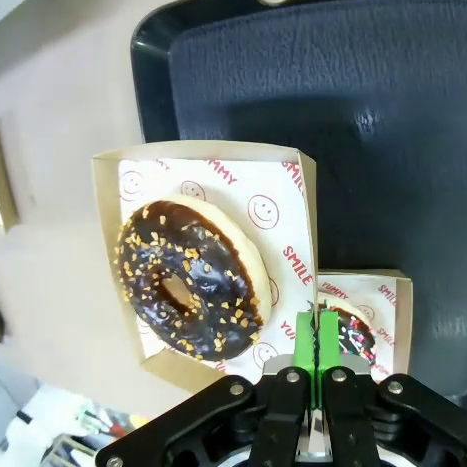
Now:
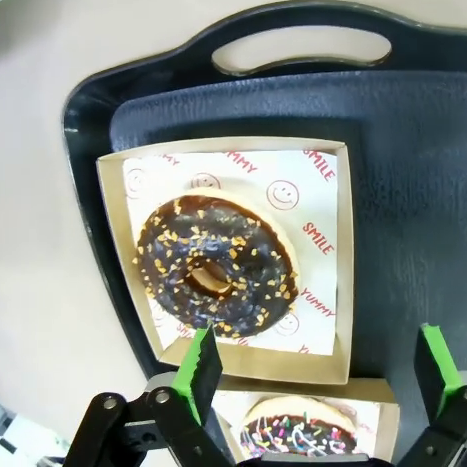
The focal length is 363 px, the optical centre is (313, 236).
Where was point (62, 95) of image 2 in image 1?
[129, 31]
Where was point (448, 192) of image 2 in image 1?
[436, 85]
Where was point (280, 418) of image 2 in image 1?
hidden
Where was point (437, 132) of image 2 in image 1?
[422, 39]
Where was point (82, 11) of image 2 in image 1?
out of view
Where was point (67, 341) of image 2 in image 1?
[102, 267]
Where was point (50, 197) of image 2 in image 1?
[107, 118]
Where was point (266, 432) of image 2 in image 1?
hidden
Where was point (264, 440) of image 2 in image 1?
hidden
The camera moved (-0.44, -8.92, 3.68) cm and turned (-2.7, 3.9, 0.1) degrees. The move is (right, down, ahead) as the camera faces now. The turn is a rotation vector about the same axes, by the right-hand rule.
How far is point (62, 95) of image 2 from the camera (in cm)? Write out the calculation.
Match in image 1: (129, 31)
Lens distortion: too large to triangulate
Depth by eye ≈ 18.6 cm
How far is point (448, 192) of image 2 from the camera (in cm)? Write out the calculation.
Match in image 1: (436, 85)
Lens distortion: too large to triangulate
Depth by eye ≈ 18.5 cm
